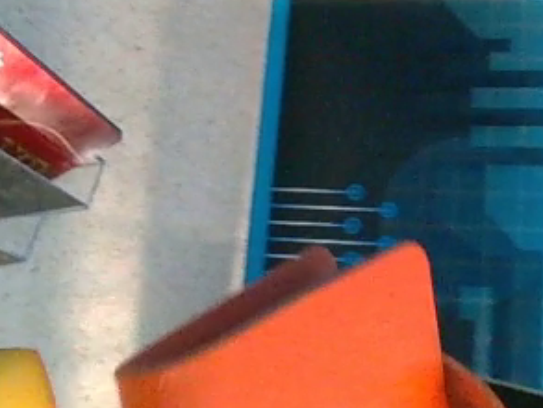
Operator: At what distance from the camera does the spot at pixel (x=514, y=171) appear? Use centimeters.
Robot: 74.5 cm
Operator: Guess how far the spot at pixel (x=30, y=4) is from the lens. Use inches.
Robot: 17.0 in
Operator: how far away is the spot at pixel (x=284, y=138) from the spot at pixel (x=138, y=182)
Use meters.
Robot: 0.316 m
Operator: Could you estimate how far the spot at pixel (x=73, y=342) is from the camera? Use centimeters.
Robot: 49.4 cm
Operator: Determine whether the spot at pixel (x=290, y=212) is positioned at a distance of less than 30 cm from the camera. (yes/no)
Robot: no
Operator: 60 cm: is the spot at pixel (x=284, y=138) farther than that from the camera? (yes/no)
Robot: yes
